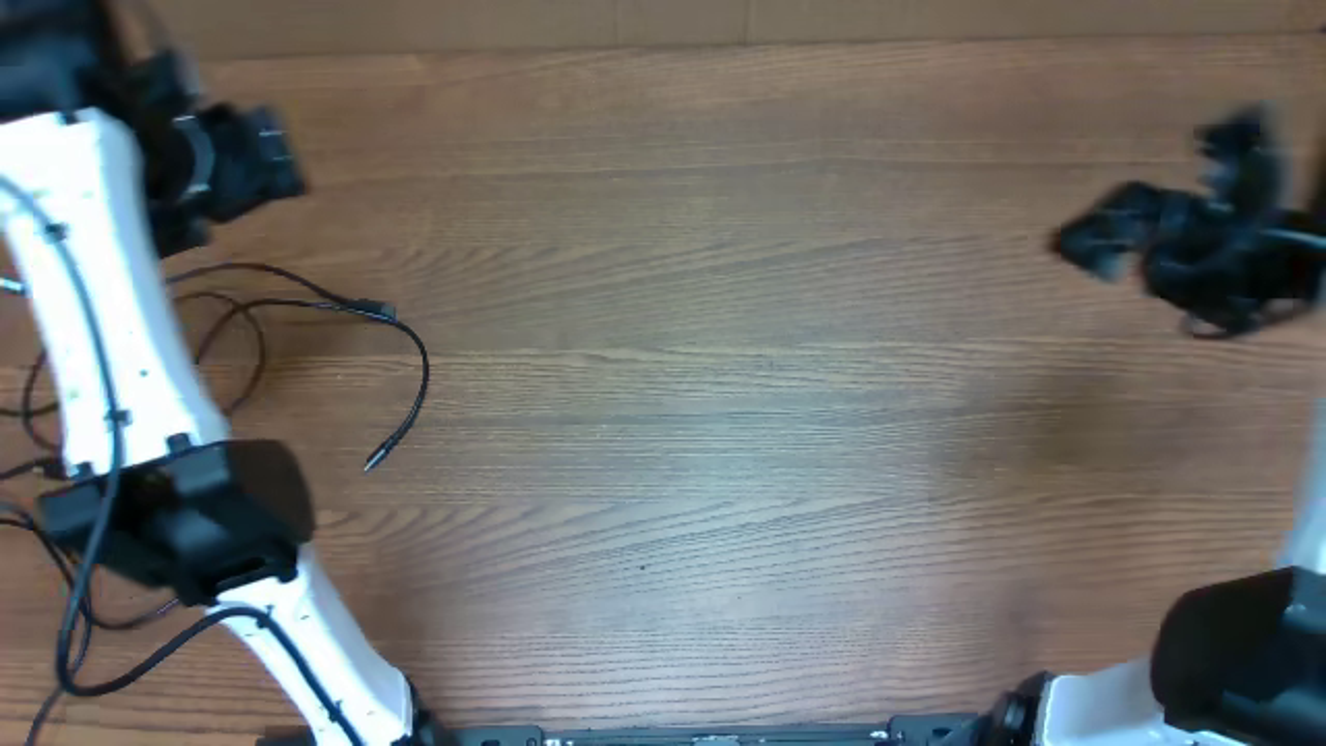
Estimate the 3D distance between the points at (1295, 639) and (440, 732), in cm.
57.1
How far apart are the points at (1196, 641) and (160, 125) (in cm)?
64.7
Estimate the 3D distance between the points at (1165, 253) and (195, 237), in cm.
69.1
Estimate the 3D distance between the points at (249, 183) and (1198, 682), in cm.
62.8
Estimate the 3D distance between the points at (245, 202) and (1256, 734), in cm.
66.9
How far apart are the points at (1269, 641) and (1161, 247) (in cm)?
29.4
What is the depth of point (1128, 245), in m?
0.631
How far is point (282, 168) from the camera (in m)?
0.655
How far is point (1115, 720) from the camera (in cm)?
57.5
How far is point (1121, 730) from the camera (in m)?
0.566
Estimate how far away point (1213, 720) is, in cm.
46.1
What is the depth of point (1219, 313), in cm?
64.7
